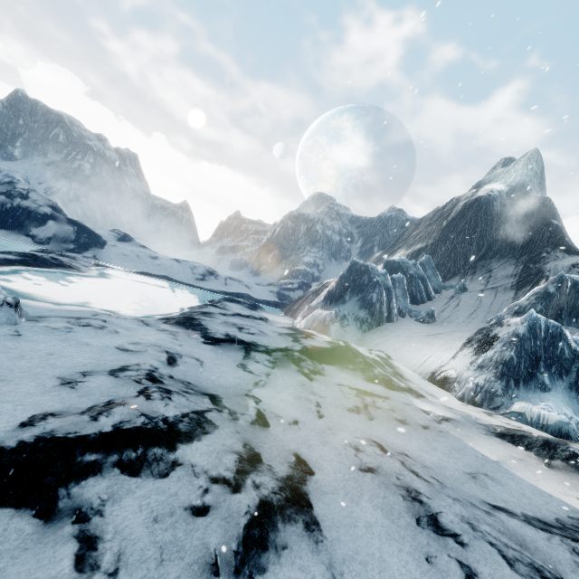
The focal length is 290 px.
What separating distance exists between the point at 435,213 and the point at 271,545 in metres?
50.6

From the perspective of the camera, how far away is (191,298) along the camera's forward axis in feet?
89.5

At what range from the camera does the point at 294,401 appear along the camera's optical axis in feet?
27.3

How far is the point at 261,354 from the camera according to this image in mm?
11492

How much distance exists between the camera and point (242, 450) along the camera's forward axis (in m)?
5.14

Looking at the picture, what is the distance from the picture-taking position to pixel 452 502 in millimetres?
5605

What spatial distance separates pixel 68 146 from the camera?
7462 centimetres

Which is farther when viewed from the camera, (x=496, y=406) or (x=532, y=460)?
(x=496, y=406)

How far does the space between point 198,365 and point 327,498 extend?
5513mm

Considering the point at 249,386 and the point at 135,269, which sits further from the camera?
the point at 135,269

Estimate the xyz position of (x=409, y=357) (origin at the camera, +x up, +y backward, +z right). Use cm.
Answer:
(-472, -1998, 827)

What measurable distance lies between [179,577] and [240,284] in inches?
1713

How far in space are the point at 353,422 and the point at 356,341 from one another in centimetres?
1423

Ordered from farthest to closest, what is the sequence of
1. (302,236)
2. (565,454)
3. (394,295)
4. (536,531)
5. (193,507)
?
1. (302,236)
2. (394,295)
3. (565,454)
4. (536,531)
5. (193,507)

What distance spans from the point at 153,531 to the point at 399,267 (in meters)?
33.7

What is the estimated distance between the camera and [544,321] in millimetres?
17500

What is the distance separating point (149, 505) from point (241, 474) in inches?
54.7

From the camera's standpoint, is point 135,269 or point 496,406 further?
point 135,269

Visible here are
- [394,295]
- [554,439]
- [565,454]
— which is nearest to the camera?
[565,454]

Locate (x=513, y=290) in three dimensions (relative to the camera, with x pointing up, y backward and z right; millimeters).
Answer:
(-139, -29547, 22853)

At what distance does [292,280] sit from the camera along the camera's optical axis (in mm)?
58281

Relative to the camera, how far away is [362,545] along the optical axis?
4242 mm

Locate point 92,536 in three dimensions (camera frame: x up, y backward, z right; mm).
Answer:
(-2605, -3059, -2079)
